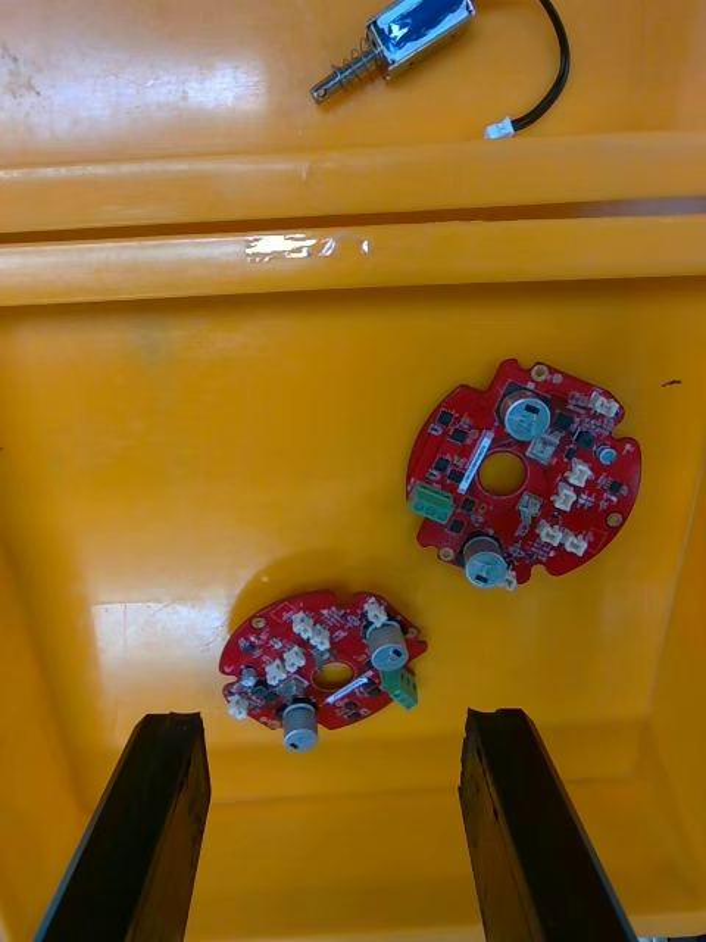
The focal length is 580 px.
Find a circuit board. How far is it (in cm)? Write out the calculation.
Pixel: (577, 489)
Edge pixels: (421, 431), (627, 518)
Size in the image = √((627 − 421)² + (518 − 431)²) = 224 px
Real size ≈ 9.1 cm
Distance = focal length × real size / size in the image = 580 × 9.1 / 224 = 23.6 cm
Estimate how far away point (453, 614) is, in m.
0.267
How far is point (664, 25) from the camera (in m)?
0.184
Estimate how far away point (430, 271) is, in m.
0.148
